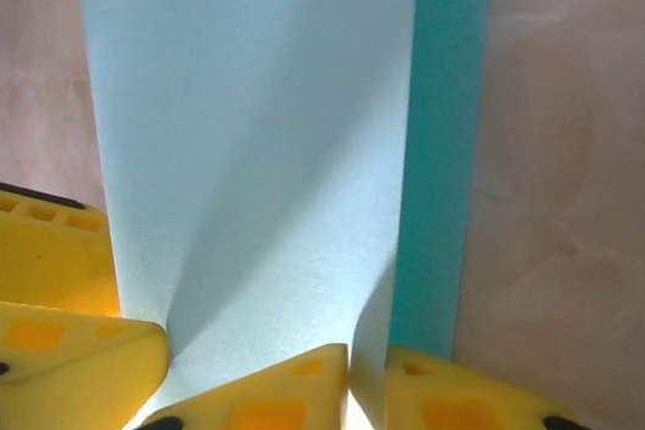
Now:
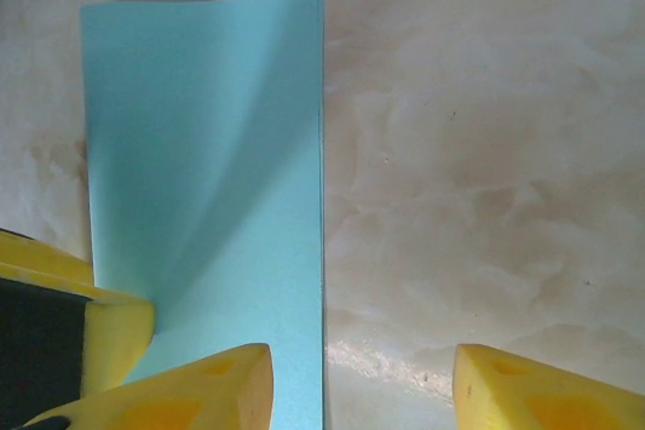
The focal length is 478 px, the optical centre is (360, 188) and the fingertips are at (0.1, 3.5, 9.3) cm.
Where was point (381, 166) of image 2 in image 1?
out of view
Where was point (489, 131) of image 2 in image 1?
out of view
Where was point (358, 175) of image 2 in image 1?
[588, 187]
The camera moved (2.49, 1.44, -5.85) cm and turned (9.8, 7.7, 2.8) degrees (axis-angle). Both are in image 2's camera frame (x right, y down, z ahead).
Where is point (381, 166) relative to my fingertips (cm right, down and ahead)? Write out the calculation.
In image 1: out of view, so can't triangulate
Estimated depth ≈ 12.8 cm
Right of the camera = (x - centre x) * depth / focal length = (381 - 360) * 12.8 / 478 = 0.6 cm
Down from the camera = (y - centre y) * depth / focal length = (166 - 188) * 12.8 / 478 = -0.6 cm
Offset = (right, down, depth) - fingertips = (0.6, -0.6, 12.8) - (0.1, 3.5, 9.3) = (0.5, -4.1, 3.5) cm
If I closed now, would that point be between the fingertips? no
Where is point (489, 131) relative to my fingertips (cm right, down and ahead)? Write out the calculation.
In image 1: out of view, so can't triangulate
Estimated depth ≈ 11.3 cm
Right of the camera = (x - centre x) * depth / focal length = (489 - 360) * 11.3 / 478 = 3.0 cm
Down from the camera = (y - centre y) * depth / focal length = (131 - 188) * 11.3 / 478 = -1.3 cm
Offset = (right, down, depth) - fingertips = (3.0, -1.3, 11.3) - (0.1, 3.5, 9.3) = (2.9, -4.8, 2.0) cm
If I closed now, would that point be between the fingertips? no
